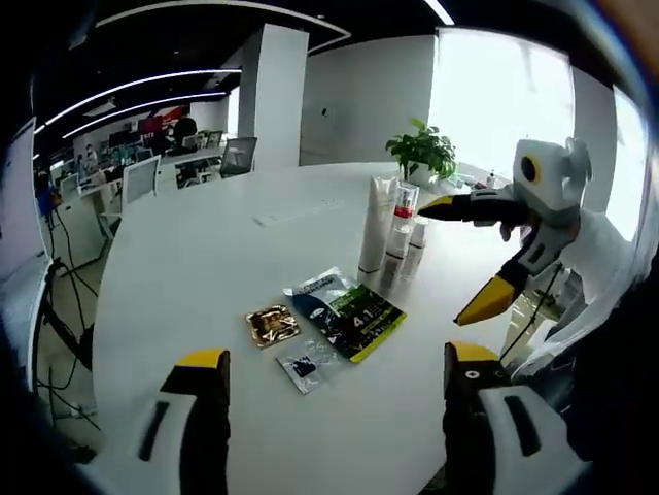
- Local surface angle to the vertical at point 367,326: 89°
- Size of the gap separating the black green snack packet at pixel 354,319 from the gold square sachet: 1.4 cm
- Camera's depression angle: 32°
